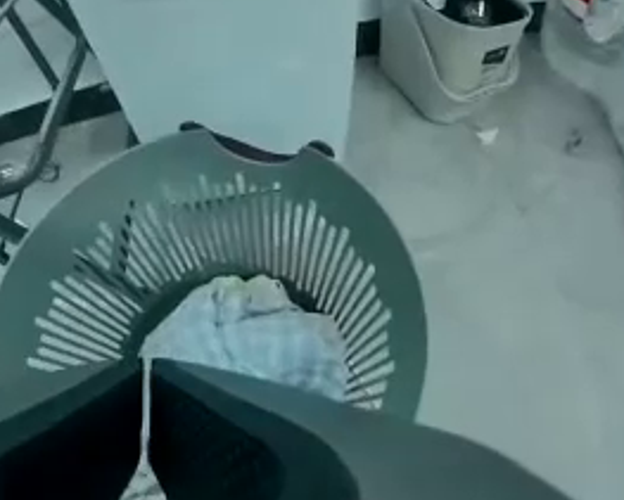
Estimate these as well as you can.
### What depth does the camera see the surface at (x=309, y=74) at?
0.421 m

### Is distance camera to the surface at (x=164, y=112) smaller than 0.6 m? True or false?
true

